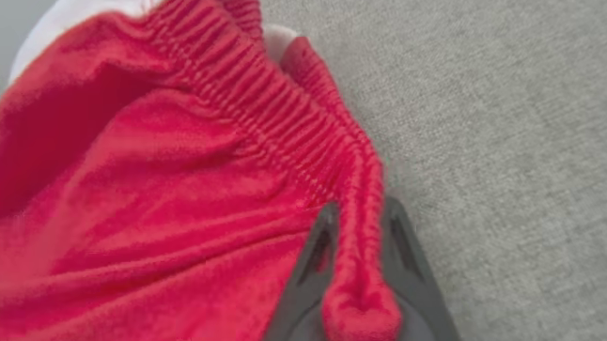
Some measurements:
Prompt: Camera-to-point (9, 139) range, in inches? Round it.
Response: 5

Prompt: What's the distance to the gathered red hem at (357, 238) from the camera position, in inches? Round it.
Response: 3

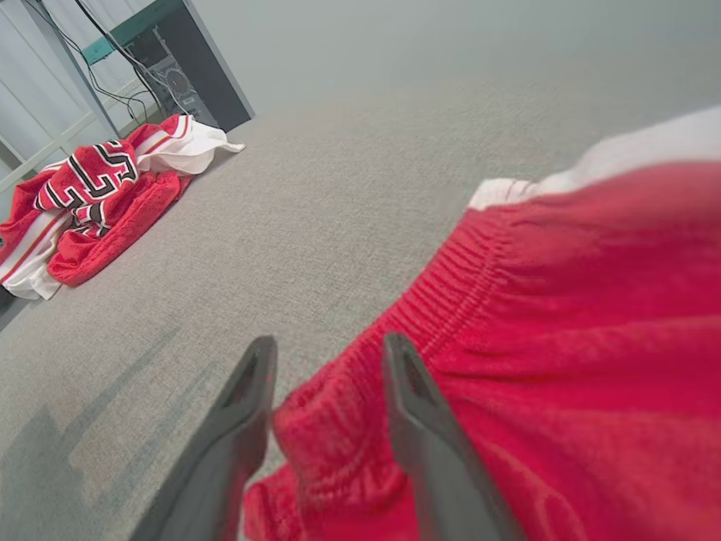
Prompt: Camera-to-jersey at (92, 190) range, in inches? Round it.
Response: 14

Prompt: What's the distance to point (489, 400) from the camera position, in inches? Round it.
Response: 5

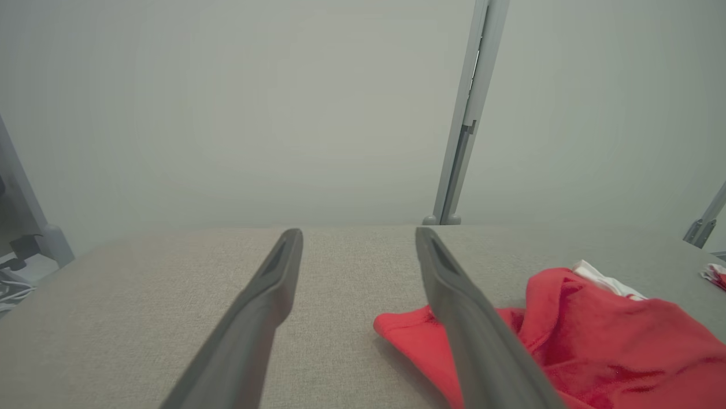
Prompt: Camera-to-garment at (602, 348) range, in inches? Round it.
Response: 7

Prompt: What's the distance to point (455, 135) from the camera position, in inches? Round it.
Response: 28

